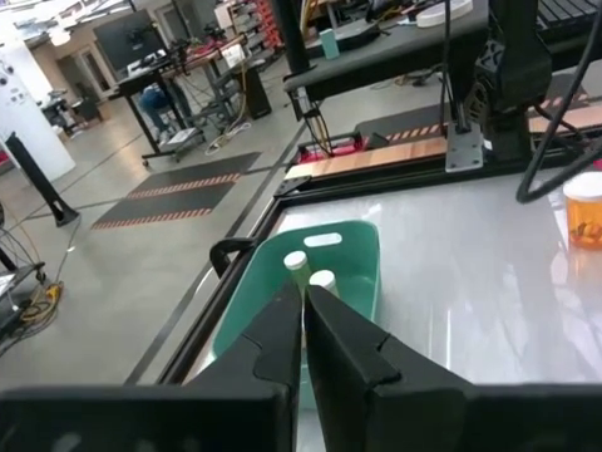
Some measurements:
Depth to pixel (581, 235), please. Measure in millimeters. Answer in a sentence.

In camera coordinates, pixel (581, 235) has a depth of 434 mm.

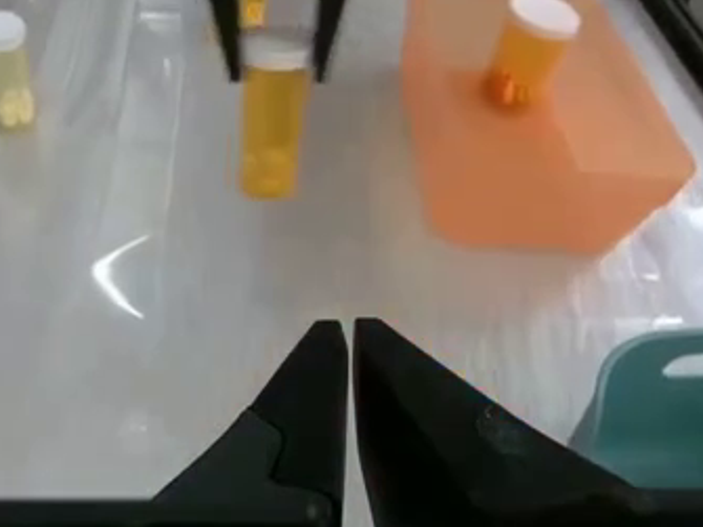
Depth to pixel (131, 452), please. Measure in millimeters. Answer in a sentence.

In camera coordinates, pixel (131, 452) has a depth of 267 mm.

